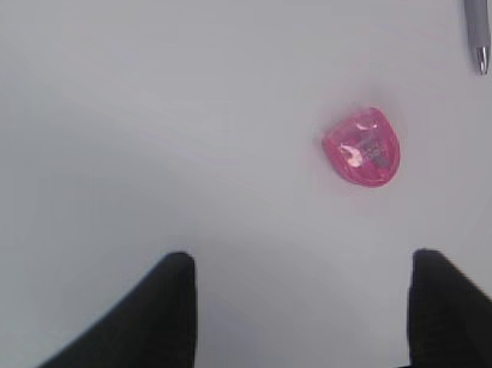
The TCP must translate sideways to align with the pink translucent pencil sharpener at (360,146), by 3.2 centimeters to the right.
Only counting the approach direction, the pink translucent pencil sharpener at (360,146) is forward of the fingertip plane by 19.5 centimeters.
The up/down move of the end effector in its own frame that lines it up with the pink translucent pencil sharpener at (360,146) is 4.6 centimeters down.
